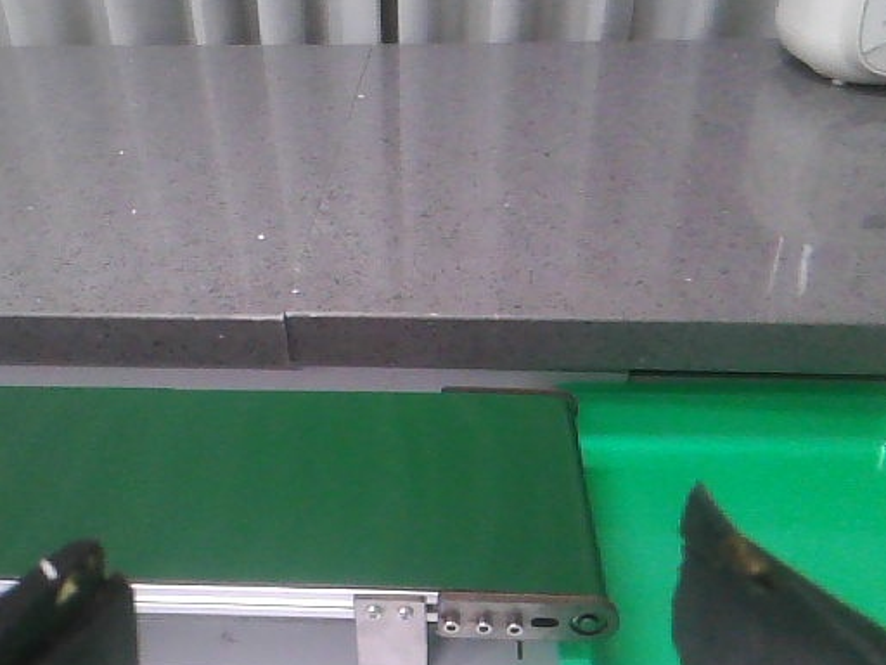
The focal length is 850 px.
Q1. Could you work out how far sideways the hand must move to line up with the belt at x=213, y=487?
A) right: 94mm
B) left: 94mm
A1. B

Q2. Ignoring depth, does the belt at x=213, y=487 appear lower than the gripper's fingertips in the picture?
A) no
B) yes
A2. A

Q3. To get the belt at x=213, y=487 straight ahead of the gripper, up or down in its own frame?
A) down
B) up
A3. A

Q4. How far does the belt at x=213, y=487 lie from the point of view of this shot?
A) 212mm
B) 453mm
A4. B

